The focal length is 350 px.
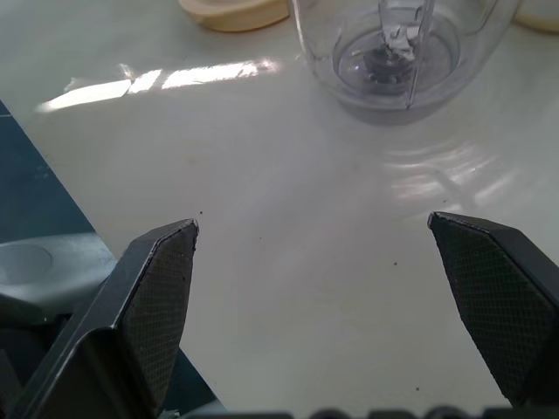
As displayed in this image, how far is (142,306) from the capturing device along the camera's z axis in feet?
0.211

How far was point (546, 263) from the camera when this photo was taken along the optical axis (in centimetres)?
6.7

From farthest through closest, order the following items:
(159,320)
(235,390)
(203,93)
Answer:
(203,93) → (235,390) → (159,320)

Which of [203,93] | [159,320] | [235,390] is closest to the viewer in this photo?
[159,320]

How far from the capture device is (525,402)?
2.50 inches

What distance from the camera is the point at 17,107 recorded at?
31.1 centimetres

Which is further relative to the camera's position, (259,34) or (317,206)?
(259,34)

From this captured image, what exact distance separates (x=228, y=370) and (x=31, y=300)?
25.2 centimetres

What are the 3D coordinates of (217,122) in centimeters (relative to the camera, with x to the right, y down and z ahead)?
(-4.1, -6.2, 24.4)

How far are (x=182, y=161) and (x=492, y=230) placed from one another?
197mm

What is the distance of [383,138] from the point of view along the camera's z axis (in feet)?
0.681

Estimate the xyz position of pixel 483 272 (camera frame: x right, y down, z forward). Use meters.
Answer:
(0.046, 0.014, 0.076)

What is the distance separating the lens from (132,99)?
0.279 meters

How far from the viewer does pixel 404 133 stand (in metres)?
0.206

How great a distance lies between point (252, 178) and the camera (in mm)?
215

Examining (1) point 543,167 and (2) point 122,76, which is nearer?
(1) point 543,167

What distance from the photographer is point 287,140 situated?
0.730ft

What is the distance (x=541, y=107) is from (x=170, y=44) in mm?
280

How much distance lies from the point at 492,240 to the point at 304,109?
176mm

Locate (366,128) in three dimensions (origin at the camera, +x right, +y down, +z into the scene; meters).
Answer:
(0.056, -0.050, 0.213)

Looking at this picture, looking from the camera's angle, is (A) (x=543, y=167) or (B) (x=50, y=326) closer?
(A) (x=543, y=167)

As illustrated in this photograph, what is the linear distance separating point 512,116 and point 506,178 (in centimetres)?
4.2

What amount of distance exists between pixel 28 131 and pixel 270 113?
214 mm
